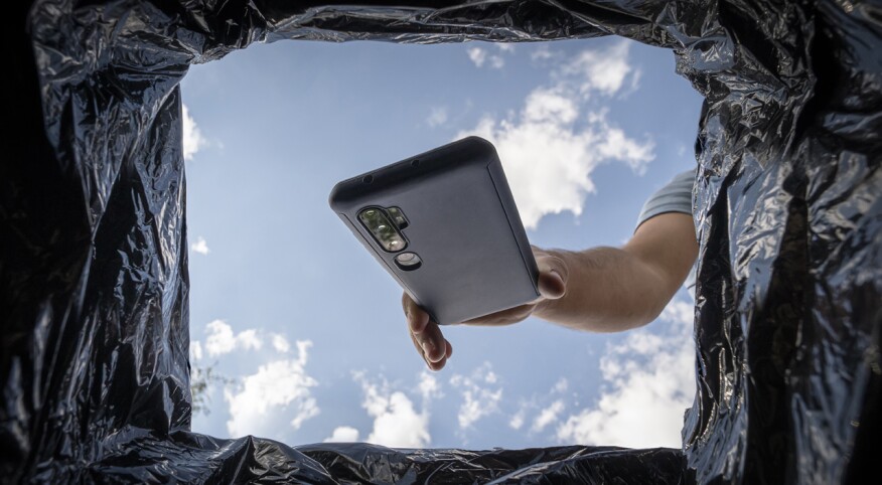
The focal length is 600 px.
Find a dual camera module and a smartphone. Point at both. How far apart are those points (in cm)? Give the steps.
Dual camera module: at (390, 233), depth ≈ 32.1 cm
Smartphone: at (444, 229), depth ≈ 31.9 cm
Offset in the image plane ≈ 2.9 cm
Depth offset = 32.1 - 31.9 = 0.2 cm
Straight-line distance = √(offset in the image plane² + depth offset²) = √(2.9² + 0.2²) = 2.9 cm
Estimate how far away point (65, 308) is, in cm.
22.3
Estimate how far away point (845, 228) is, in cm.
21.6
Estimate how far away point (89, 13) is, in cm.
23.5
